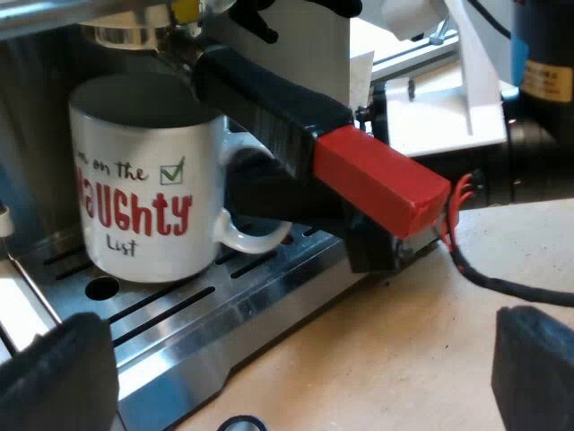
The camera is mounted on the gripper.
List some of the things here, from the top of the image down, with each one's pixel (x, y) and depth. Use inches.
1. portafilter with red handle: [310, 134]; 7.5 in
2. white mug: [151, 161]; 10.1 in
3. silver espresso machine: [177, 345]; 11.5 in

